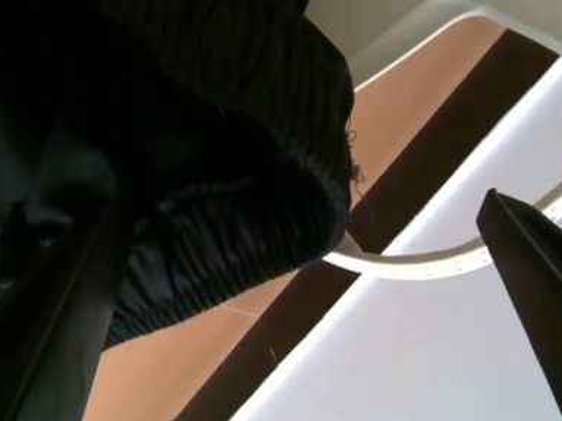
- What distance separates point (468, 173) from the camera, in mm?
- 617 millimeters.
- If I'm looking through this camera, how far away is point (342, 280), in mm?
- 695 millimeters.
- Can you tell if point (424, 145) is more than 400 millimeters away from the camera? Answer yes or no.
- Yes.
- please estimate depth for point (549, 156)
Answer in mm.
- 552 millimeters.
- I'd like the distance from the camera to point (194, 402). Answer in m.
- 0.828 meters.
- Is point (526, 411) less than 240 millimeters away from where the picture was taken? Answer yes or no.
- No.
